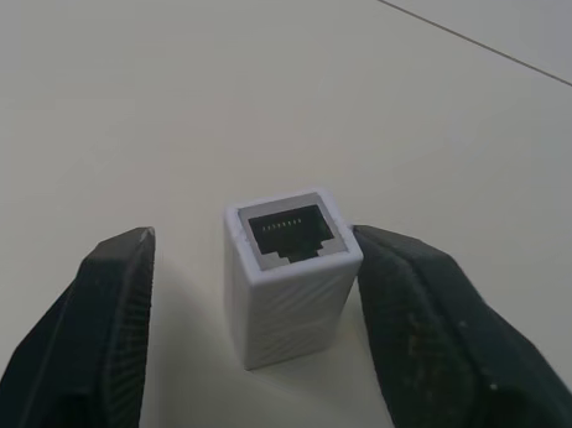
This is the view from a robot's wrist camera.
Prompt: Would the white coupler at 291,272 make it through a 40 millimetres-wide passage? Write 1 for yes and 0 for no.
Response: 1

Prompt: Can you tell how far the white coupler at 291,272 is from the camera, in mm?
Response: Around 79 millimetres.

